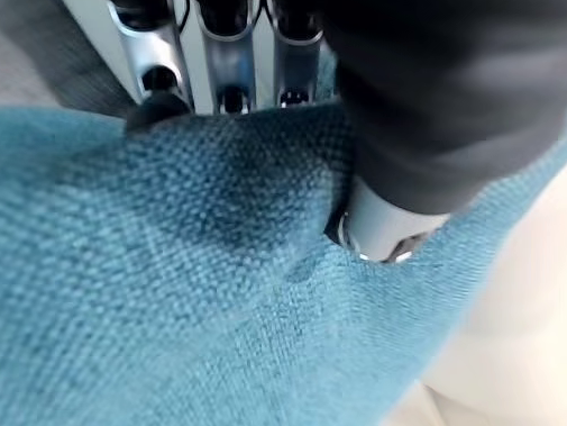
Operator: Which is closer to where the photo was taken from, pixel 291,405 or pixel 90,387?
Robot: pixel 90,387
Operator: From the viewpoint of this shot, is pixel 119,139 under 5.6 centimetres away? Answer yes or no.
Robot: no
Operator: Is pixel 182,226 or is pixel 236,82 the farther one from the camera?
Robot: pixel 236,82
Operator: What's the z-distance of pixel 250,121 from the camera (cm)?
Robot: around 9.1 centimetres
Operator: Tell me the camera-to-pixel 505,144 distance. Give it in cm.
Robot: around 6.3 centimetres
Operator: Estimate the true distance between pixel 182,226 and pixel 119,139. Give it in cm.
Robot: around 2.6 centimetres
